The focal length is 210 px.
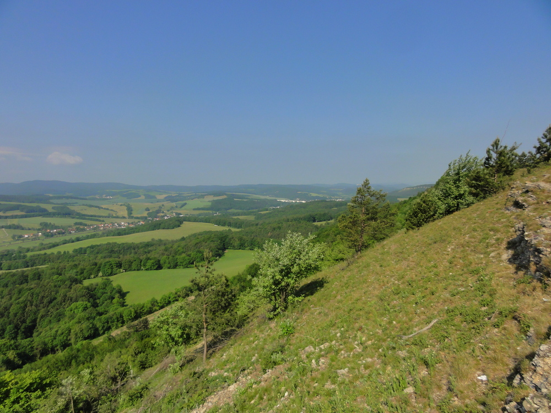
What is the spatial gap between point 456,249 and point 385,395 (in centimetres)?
1304

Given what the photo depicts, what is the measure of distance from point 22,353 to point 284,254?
72.6 m

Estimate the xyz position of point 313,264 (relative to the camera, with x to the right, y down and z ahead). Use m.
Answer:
(3.35, 5.04, 18.72)

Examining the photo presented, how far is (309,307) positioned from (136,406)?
42.4ft

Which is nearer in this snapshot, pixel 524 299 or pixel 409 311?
pixel 524 299

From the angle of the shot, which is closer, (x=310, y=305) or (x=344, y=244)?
(x=310, y=305)

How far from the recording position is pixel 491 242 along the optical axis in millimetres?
14117

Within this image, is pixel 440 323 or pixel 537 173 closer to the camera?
pixel 440 323

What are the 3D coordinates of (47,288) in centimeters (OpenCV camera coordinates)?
(-8143, 2924, 7644)

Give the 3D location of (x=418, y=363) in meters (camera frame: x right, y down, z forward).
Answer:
(5.32, 5.85, 7.96)

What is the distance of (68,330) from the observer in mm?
55625

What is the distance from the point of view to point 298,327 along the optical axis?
15500 mm

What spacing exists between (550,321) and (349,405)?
277 inches

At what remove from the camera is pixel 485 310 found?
8805 millimetres

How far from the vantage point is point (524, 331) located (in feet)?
23.3

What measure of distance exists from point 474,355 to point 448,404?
2277 mm

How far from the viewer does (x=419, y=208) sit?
94.3ft

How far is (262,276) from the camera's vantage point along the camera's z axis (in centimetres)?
1866

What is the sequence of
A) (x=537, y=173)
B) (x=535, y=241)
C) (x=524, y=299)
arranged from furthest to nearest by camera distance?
(x=537, y=173) > (x=535, y=241) > (x=524, y=299)

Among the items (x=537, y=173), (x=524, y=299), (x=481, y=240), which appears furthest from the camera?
(x=537, y=173)

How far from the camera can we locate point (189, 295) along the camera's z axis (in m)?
61.6

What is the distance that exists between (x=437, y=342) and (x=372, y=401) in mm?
3778

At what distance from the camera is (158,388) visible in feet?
48.7
